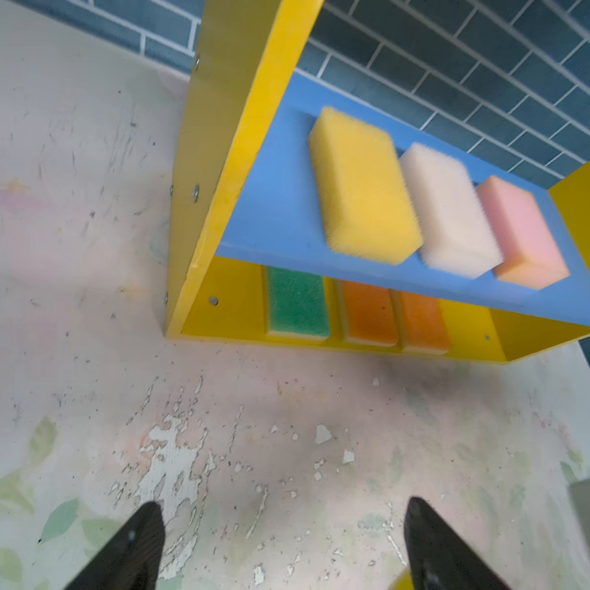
Question: A mislabeled point sits on the pale pink block at (534, 267) although it was supposed to mark the green sponge at (298, 316). Is the mistake an offset to the right or left?
1) right 2) left
Answer: 1) right

Question: If the pale pink block at (534, 267) were pushed straight toward the green sponge at (298, 316), which way would it move from the camera's view, left or right?
1) left 2) right
Answer: 1) left

